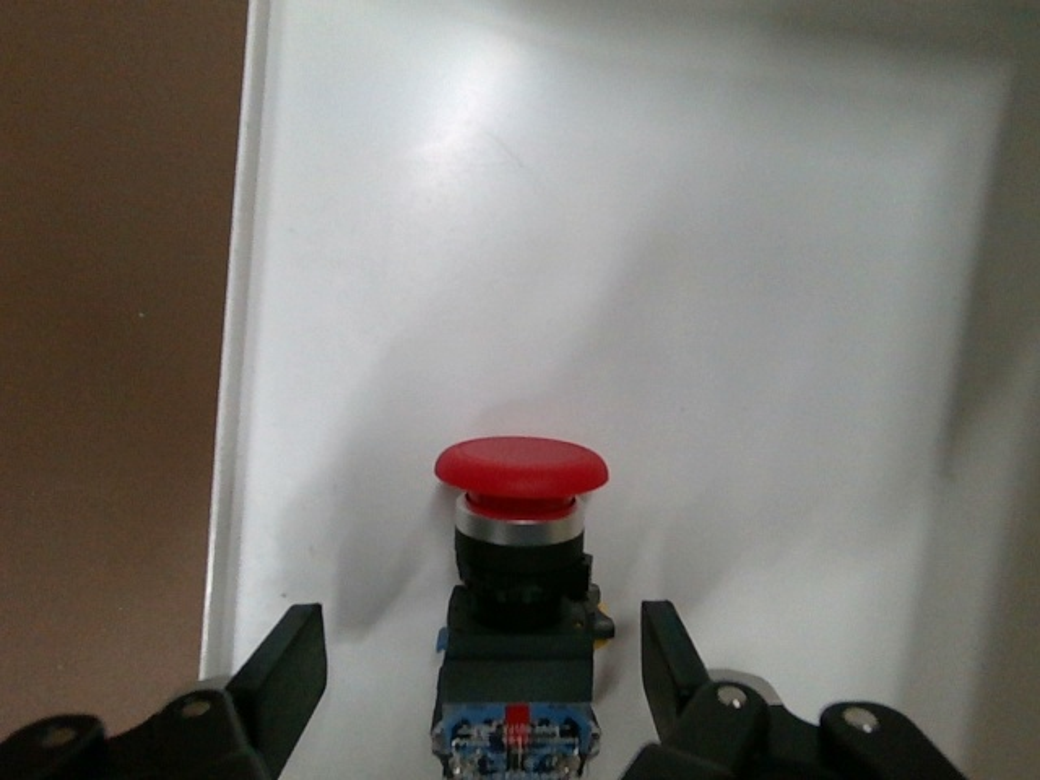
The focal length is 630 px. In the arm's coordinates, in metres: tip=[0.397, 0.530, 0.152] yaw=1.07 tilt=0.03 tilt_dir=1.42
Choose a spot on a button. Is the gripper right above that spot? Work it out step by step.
Button: at (515, 610)
Spot straight below the gripper: (482, 621)
Gap right in the image ≈ 0.008 m
Gap up in the image ≈ 0.016 m
Image right, in the arm's axes = (cos(yaw), sin(yaw)) = (cos(1.07), sin(1.07)) = (0.480, 0.877)
Image up, in the arm's axes = (-sin(yaw), cos(yaw)) = (-0.877, 0.480)
Move = gap right * image right + gap up * image up = 0.008 * (0.480, 0.877) + 0.016 * (-0.877, 0.480) = (-0.010, 0.015) m
New position = tip + move = (0.397, 0.530) + (-0.010, 0.015) = (0.387, 0.545) m
Distance to move = sqrt((-0.010)^2 + 0.015^2) = 0.018 m
Lined up (within 0.02 m)? 0.018 < 0.02, so yes
